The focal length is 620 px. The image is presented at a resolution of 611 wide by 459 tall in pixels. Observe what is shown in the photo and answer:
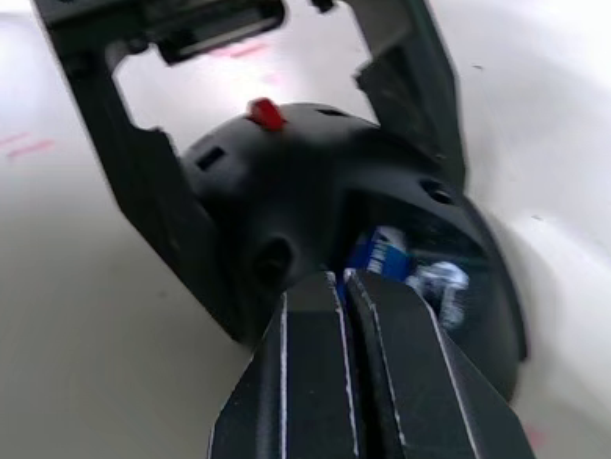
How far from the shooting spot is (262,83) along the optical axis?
0.228 metres

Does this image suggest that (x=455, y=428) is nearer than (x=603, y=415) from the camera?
Yes

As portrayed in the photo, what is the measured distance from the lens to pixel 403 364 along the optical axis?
0.227 feet

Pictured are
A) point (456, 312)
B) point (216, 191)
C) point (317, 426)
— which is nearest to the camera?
point (317, 426)

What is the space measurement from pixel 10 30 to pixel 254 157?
206mm

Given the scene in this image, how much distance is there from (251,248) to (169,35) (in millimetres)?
62

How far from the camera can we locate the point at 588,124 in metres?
0.189

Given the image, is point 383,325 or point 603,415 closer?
point 383,325

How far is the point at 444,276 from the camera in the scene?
0.128m

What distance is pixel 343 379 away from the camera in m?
0.067

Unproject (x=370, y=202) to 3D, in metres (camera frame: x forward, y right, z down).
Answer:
(0.136, 0.014, -0.006)

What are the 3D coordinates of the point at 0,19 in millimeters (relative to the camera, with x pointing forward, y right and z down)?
(303, -151, -104)

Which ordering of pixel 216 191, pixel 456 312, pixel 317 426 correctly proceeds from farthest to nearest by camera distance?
pixel 216 191
pixel 456 312
pixel 317 426

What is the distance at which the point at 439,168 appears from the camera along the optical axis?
0.496 feet

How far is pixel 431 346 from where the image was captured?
0.072 metres

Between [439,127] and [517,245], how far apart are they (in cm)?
3.7

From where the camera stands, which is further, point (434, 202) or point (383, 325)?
point (434, 202)

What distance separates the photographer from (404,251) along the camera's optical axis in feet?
0.429

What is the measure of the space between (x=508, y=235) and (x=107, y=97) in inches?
4.14

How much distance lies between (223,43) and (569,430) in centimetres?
13.0

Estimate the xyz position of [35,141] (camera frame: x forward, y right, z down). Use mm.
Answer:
(227, -100, -33)

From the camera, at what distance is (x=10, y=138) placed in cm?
23.1

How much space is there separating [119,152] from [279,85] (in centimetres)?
10.1
